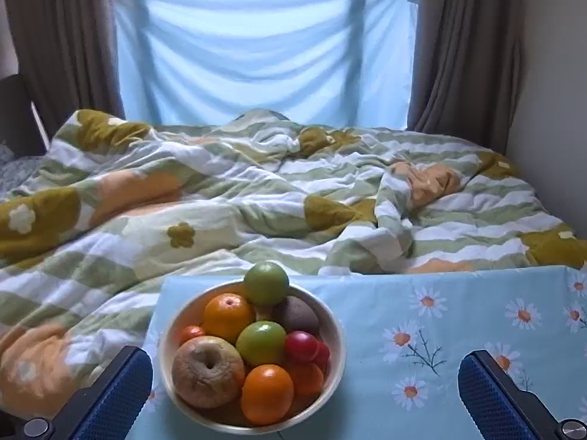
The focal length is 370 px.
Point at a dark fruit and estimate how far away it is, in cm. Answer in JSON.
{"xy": [291, 312], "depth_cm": 39.8}
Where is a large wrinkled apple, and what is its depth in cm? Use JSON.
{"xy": [209, 371], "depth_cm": 31.4}
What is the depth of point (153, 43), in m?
1.317
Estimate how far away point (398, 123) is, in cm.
165.2
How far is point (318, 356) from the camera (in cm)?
37.0
